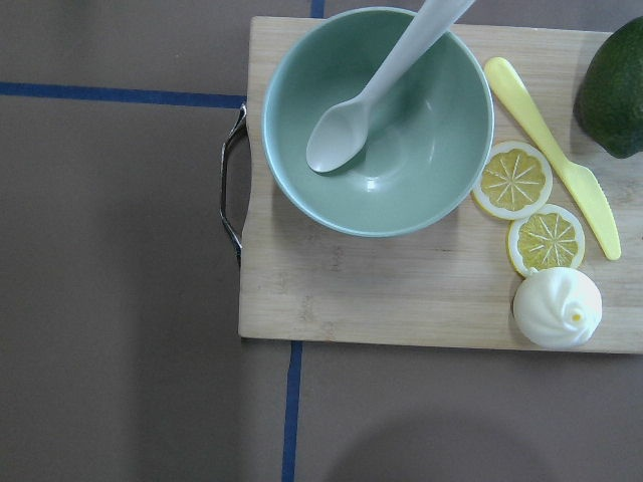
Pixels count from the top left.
Estimate the true distance between the surface at (444, 397) and the surface at (423, 86). Use m. -> 0.231 metres
What's the 3D distance the surface at (464, 303) to the cutting board at (332, 300)? Use m. -> 0.100 metres
Find the depth of the surface at (464, 303). Use m. -> 0.351 metres
Can you tell how far the surface at (444, 397) is from the camera? Use m. -> 0.359 metres
Measure the surface at (481, 199) to the green bowl at (378, 121), straight line. Use m. -> 0.098 metres
Depth estimate for the surface at (481, 199), please. Use m. -> 0.346 metres
